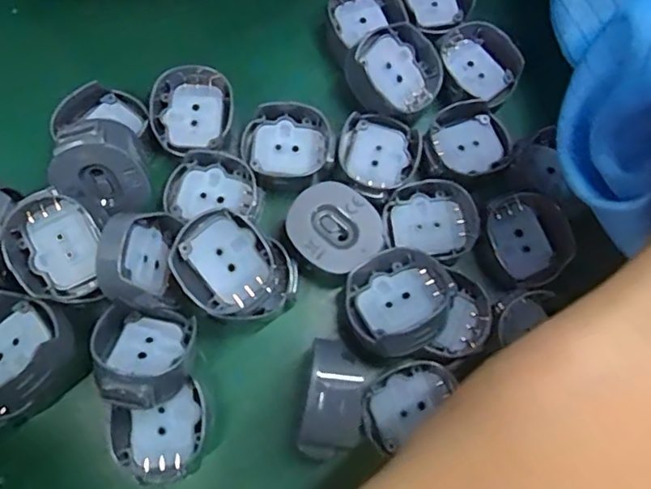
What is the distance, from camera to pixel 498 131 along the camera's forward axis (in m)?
0.179

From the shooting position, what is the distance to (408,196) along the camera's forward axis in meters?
0.170

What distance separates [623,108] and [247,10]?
13.4cm

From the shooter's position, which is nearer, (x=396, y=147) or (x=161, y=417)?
(x=161, y=417)

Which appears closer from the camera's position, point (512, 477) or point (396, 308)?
point (512, 477)

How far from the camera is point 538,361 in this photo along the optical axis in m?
0.083

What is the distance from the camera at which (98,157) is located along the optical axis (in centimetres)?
15.1

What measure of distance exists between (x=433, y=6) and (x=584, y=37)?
0.052 meters

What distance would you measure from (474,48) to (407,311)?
0.094 m

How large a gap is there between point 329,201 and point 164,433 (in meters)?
0.078

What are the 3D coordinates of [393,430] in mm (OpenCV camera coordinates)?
(19, 51, 154)

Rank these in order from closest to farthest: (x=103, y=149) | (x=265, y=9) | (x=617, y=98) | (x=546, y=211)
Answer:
(x=617, y=98) → (x=103, y=149) → (x=546, y=211) → (x=265, y=9)

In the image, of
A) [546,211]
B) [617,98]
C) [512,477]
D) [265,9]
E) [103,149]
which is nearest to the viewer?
[512,477]

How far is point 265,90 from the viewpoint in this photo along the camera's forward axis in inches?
7.52

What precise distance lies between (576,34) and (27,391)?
177 mm

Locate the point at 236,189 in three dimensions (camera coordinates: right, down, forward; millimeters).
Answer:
(-27, -17, 168)

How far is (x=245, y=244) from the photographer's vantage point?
15.2 centimetres

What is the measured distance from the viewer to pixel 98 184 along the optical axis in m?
0.159

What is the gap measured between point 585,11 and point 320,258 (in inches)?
4.09

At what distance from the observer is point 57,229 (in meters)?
0.150

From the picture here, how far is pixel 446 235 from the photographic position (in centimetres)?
16.9

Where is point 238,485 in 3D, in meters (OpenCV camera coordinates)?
(-0.024, 0.068, 0.158)

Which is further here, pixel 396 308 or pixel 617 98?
pixel 396 308
